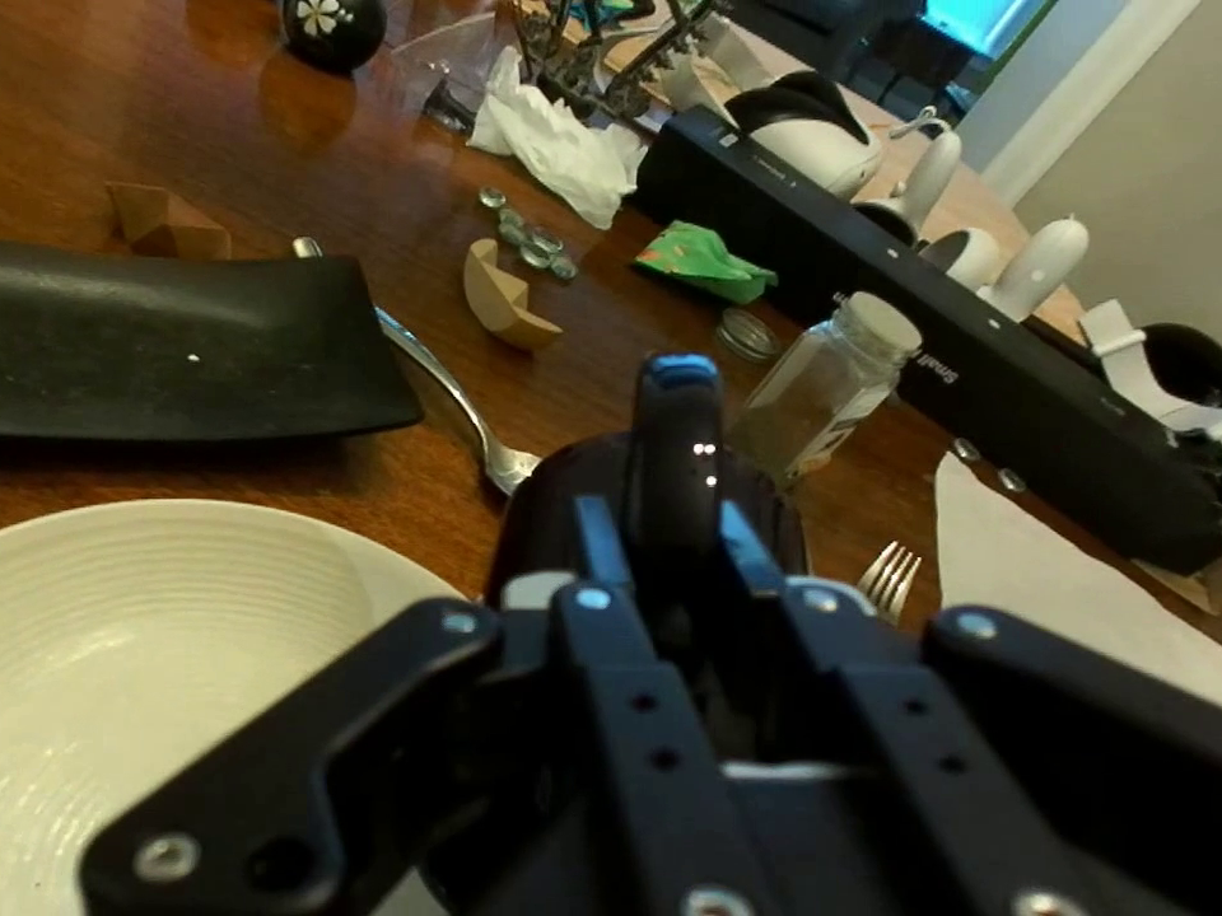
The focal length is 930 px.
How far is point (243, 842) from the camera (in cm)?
8.4
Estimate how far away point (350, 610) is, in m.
0.302
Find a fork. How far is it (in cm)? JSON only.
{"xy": [891, 574], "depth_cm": 48.1}
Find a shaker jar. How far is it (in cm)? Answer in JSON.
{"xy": [829, 383], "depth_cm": 45.3}
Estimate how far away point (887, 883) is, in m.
0.082
